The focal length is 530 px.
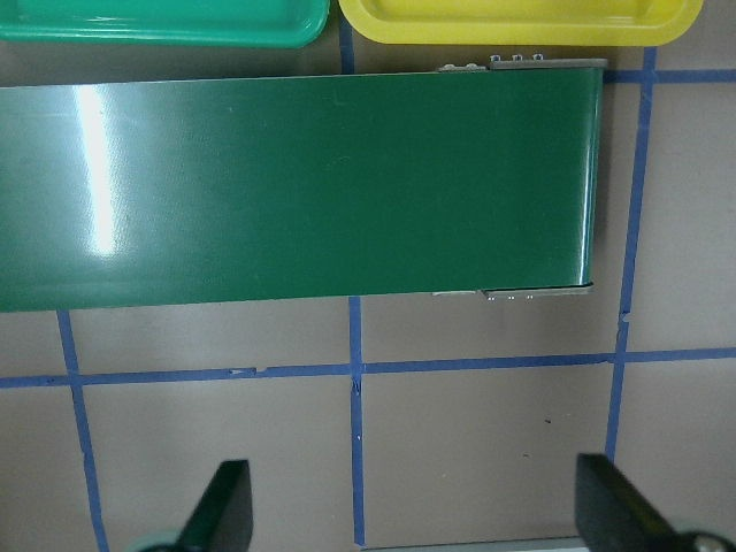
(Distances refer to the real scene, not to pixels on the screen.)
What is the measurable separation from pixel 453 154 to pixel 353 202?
0.076 metres

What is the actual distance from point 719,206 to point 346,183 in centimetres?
32.3

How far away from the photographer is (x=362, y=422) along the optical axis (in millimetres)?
487

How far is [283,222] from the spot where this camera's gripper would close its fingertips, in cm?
24.2

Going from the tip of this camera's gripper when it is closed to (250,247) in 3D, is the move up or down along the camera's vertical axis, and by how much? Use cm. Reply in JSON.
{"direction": "up", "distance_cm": 7.7}

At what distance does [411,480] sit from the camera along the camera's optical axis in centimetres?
50.5

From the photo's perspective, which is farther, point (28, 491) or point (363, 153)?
point (28, 491)

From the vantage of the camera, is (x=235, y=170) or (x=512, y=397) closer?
(x=235, y=170)

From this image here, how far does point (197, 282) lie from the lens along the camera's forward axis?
377mm

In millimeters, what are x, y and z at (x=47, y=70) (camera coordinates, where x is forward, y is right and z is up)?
(402, -244, 155)

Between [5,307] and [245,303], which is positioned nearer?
[5,307]

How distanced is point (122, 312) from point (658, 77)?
18.77 inches

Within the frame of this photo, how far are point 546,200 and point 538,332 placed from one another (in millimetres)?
144

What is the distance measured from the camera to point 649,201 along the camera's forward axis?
0.447 m

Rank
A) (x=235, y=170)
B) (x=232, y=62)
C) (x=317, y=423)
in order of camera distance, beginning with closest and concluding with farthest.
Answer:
(x=235, y=170), (x=232, y=62), (x=317, y=423)

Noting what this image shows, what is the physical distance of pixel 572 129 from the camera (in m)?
0.364

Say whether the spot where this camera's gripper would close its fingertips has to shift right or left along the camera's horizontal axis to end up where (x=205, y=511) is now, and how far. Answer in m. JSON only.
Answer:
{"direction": "left", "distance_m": 0.048}

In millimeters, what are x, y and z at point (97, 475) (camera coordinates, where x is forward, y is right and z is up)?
(490, -251, -183)

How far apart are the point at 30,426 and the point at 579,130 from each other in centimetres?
51.5

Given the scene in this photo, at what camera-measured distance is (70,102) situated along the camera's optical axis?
1.137 feet

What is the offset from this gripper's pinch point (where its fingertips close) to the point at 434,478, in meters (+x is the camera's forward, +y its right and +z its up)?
(0.346, 0.048, -0.134)

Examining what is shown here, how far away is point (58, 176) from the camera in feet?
1.173

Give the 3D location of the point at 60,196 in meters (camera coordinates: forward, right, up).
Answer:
(0.361, -0.209, 0.054)

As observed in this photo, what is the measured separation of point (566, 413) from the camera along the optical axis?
1.621 feet

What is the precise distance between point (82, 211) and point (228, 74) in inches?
5.80

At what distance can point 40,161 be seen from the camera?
1.164 feet

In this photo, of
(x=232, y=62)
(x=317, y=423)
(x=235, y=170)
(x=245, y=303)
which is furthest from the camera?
(x=317, y=423)
